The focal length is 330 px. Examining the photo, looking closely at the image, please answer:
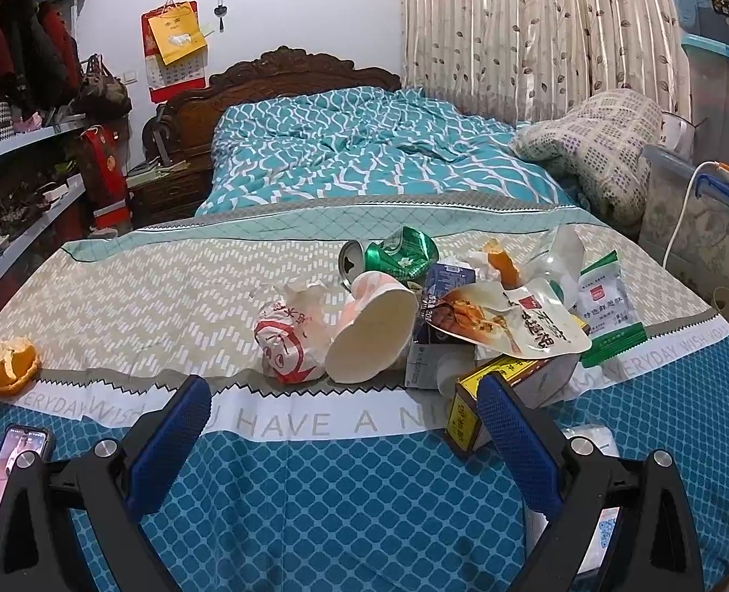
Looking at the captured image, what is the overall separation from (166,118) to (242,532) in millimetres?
2250

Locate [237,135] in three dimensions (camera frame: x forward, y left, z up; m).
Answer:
(1.508, 0.661, 0.846)

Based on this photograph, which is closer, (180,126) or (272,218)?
(272,218)

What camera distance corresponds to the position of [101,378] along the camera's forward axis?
0.237 m

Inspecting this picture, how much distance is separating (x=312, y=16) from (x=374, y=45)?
51.2 cm

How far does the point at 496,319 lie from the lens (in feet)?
0.690

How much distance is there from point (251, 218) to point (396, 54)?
89.97 inches

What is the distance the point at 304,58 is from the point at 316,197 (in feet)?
5.905

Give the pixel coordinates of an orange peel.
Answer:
[2,366]

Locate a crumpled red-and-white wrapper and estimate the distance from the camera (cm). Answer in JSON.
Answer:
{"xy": [287, 343], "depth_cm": 23.8}

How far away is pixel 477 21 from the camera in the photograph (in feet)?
4.334

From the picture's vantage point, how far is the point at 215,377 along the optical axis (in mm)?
252

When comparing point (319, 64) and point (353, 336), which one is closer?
point (353, 336)

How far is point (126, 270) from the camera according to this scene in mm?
406

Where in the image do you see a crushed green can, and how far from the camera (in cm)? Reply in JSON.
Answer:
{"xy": [402, 251], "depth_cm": 38.0}

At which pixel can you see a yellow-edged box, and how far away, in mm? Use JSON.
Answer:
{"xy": [466, 416], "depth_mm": 178}

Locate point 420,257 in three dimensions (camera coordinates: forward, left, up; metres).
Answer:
(0.356, -0.061, 0.042)

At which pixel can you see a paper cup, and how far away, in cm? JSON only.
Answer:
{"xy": [374, 332], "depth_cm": 23.3}

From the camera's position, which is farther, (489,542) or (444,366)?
(444,366)

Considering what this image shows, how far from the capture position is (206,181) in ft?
5.162

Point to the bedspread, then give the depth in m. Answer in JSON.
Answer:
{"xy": [300, 492], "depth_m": 0.176}

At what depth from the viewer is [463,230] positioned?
516 millimetres

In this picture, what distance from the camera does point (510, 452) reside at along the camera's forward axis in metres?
0.086
